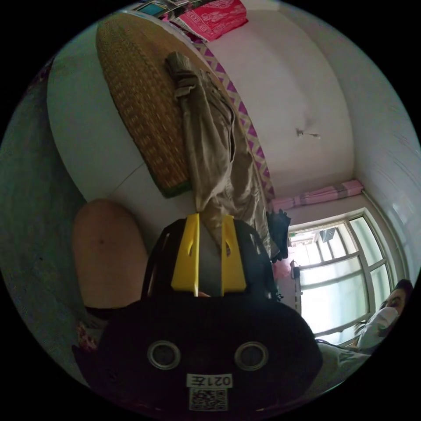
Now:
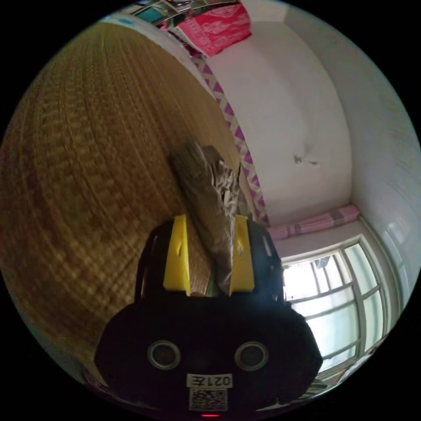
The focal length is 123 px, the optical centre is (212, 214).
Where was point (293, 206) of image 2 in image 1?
[297, 178]
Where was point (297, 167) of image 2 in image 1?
[299, 140]
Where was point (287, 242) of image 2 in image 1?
[292, 211]
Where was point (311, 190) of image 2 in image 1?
[313, 163]
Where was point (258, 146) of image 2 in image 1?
[261, 119]
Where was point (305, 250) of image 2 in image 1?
[310, 219]
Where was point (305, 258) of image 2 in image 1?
[310, 227]
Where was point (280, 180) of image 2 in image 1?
[283, 152]
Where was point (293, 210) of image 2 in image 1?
[297, 182]
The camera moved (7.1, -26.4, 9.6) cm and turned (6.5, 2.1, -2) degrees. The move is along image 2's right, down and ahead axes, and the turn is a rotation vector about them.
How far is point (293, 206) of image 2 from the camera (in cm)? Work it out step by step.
Same point in image 1: (297, 178)
Lens distortion: too large to triangulate
Estimated depth ~ 207.5 cm
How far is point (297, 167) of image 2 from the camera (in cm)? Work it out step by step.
Same point in image 1: (299, 140)
Lens distortion: too large to triangulate
Estimated depth ~ 167.1 cm
